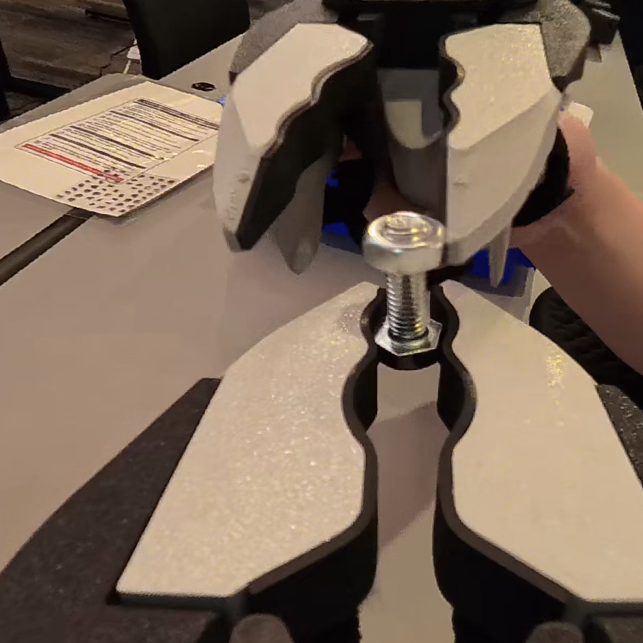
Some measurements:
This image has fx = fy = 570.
Question: how far is it point column 531, row 42 to point column 255, row 483
(in inches) Write numbers in words.
Answer: Five inches.

Question: Of point column 502, row 22 and point column 171, row 558, which sits deeper in the scene?
Answer: Point column 502, row 22.

Question: I need the depth offset of point column 531, row 42 relative to point column 537, row 641, please. (in inches) Write numbers in words.
Answer: Four inches.

Question: Find the distance between point column 458, row 477 and the camera. (in inches) Write numbers in words.
Answer: Three inches.

Question: camera to point column 560, row 48 distance pls
(in inches) Write numbers in words.
Answer: Six inches.

Question: From where this photo was taken, how far away is point column 255, row 483? (in inches) Write numbers in words.
Answer: Three inches.

Question: Roughly how far is point column 560, row 48 from point column 502, row 22 in the actual scene? (in inches) Write numbers in words.
Answer: One inch.

